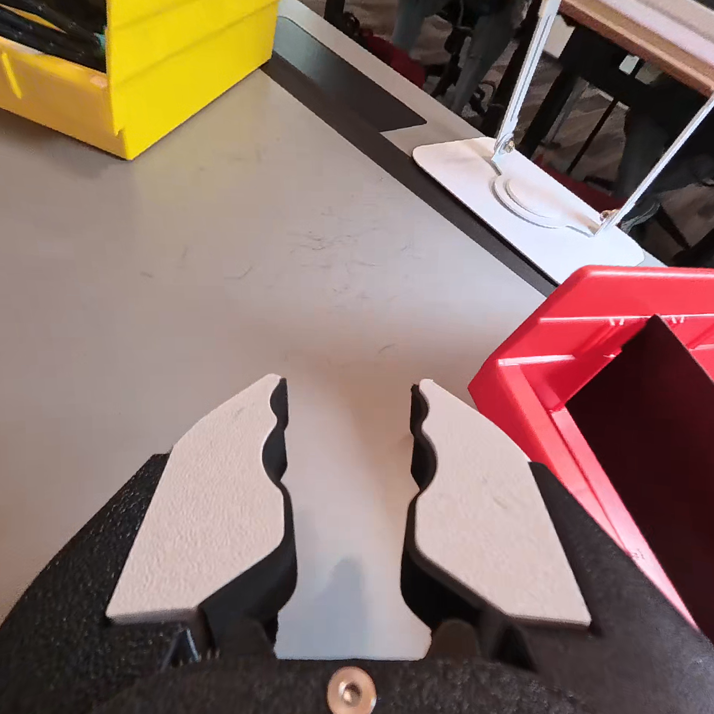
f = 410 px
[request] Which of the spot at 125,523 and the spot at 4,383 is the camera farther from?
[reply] the spot at 4,383
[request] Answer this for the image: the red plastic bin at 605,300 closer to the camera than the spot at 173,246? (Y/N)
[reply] Y
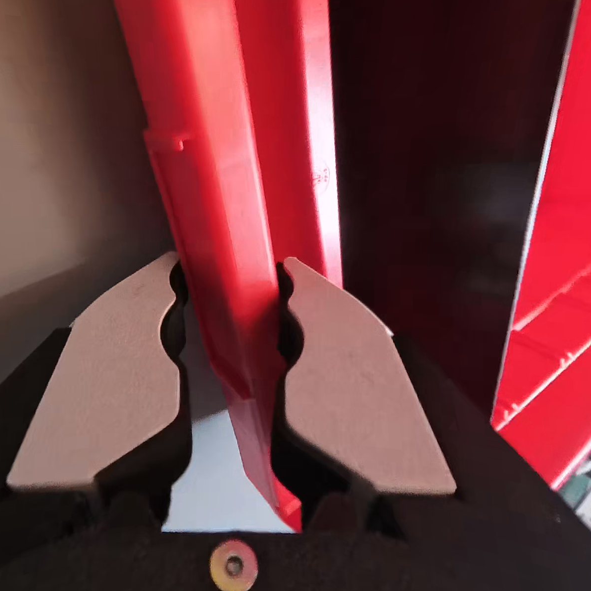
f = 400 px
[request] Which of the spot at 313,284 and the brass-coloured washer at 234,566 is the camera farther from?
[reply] the spot at 313,284
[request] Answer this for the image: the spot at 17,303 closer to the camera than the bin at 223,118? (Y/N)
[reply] N
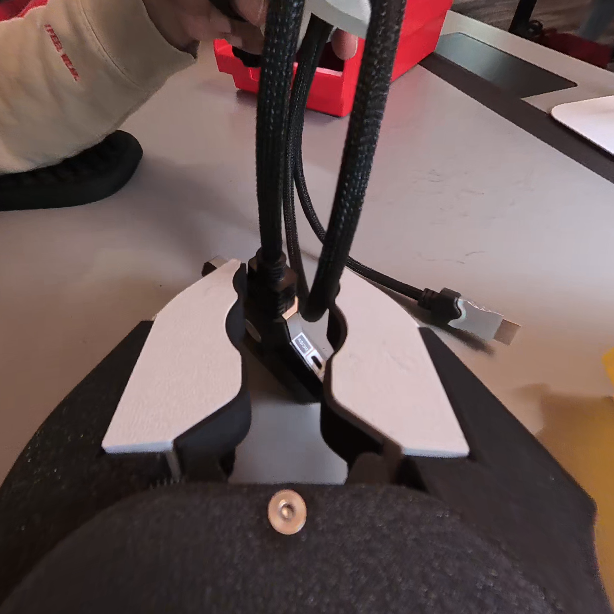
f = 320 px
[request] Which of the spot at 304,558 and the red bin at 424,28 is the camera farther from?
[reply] the red bin at 424,28
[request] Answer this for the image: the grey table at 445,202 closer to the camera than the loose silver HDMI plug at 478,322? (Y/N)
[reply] N
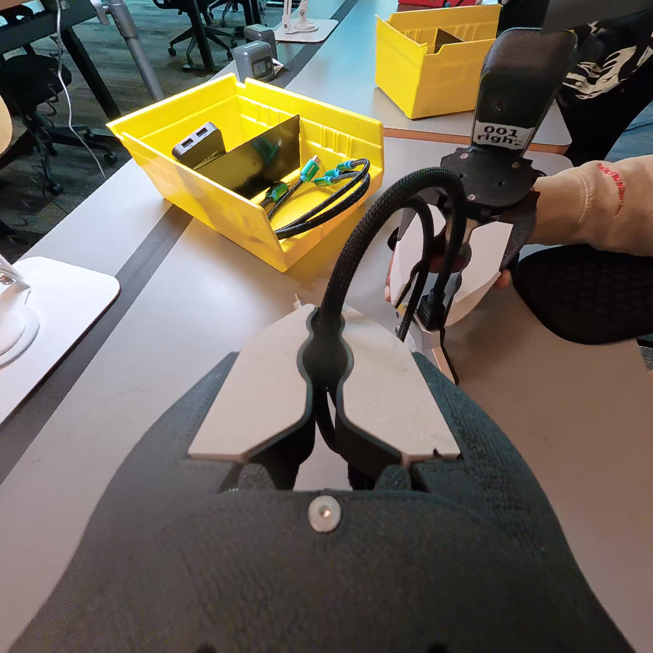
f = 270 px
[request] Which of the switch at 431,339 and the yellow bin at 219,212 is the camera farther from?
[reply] the yellow bin
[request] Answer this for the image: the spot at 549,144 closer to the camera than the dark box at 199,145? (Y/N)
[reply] N
